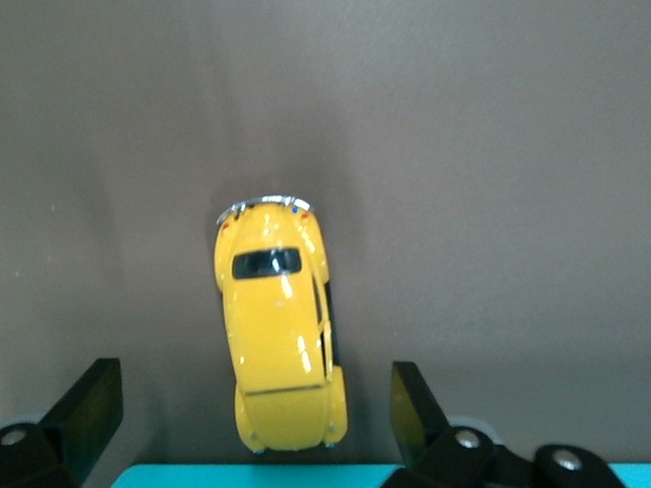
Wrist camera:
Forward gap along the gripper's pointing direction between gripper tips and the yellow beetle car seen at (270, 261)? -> It's 2.0 centimetres.
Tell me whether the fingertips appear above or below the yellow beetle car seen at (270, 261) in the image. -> In the image, the fingertips are below the yellow beetle car seen at (270, 261).
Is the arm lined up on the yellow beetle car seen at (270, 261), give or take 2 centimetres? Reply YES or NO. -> NO
